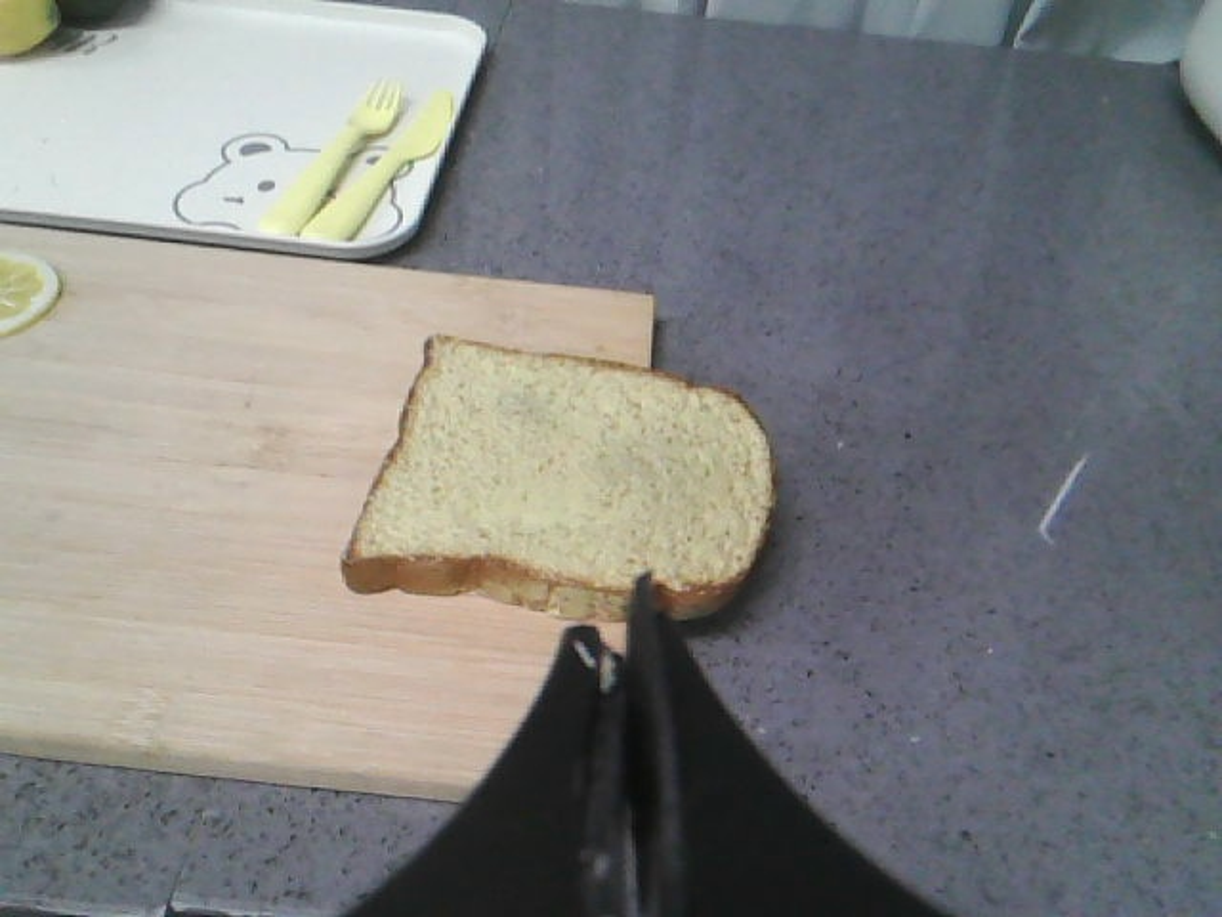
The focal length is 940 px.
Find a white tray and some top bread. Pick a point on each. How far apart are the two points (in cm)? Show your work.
White tray: at (163, 123), depth ≈ 53.3 cm
Top bread: at (545, 478), depth ≈ 33.8 cm
Gap across the image ≈ 29.6 cm
Depth gap = 53.3 − 33.8 = 19.5 cm
Total distance = √(gap across the image² + depth gap²) = √(29.6² + 19.5²) = 35.4 cm
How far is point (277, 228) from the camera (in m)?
0.461
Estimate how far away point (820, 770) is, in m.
0.306
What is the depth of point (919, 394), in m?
0.431
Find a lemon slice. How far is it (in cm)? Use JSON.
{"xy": [27, 277], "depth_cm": 40.9}
